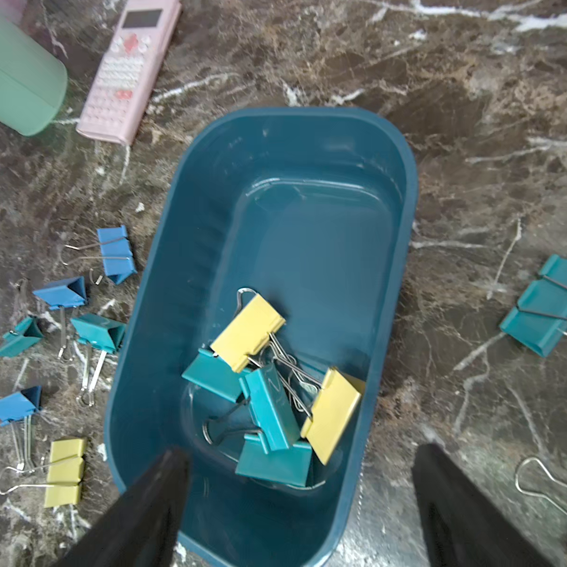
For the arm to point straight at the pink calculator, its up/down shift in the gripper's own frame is 13.6 cm up.
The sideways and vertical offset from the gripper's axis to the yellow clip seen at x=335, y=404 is 2.4 cm to the right and 6.6 cm down.
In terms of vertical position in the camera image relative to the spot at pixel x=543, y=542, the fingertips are further up.
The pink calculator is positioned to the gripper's left.
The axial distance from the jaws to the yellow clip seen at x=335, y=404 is 8.7 cm.
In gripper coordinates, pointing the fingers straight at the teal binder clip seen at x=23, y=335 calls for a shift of 29.6 cm to the left and 11.1 cm down.
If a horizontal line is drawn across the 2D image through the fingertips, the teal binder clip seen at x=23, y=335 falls above it.
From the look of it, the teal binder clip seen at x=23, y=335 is 34.3 cm from the camera.
